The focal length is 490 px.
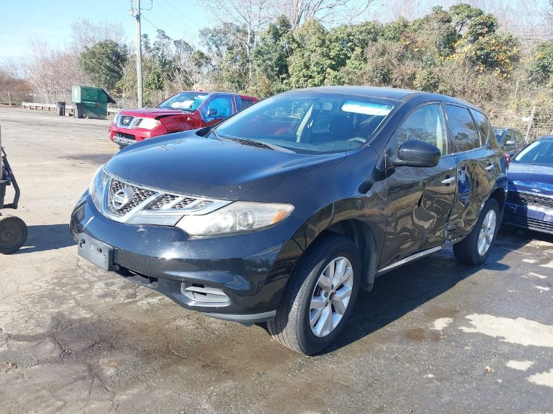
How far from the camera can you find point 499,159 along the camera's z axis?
5501 millimetres

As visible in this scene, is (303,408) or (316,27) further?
(316,27)

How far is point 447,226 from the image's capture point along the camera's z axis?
4472 mm

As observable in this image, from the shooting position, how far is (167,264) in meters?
2.72

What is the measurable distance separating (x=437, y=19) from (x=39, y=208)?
20121mm

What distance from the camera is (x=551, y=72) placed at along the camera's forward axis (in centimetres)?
2098

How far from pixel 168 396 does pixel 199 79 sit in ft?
100

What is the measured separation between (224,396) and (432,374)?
4.53ft

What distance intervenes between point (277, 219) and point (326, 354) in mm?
1125

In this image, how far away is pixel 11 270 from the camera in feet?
14.2

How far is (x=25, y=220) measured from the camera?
574cm

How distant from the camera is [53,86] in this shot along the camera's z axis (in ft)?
158

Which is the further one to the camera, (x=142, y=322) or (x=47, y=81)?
(x=47, y=81)

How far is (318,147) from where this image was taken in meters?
3.62

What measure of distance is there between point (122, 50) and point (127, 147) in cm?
4014

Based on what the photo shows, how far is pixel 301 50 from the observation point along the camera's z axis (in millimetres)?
23132

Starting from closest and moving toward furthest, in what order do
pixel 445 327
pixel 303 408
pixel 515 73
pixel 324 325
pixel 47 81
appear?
pixel 303 408, pixel 324 325, pixel 445 327, pixel 515 73, pixel 47 81

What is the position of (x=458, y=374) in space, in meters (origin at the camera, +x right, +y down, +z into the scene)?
(1.21, 1.11, 3.22)

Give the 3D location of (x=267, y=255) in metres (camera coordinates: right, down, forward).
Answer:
(-0.05, 0.27, 2.72)

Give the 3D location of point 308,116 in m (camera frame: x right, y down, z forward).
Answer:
(0.26, -0.76, 4.07)

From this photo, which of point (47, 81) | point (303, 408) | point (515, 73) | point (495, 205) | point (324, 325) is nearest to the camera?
point (303, 408)

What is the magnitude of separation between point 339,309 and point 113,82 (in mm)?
40462

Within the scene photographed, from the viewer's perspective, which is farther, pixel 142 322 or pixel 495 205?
pixel 495 205
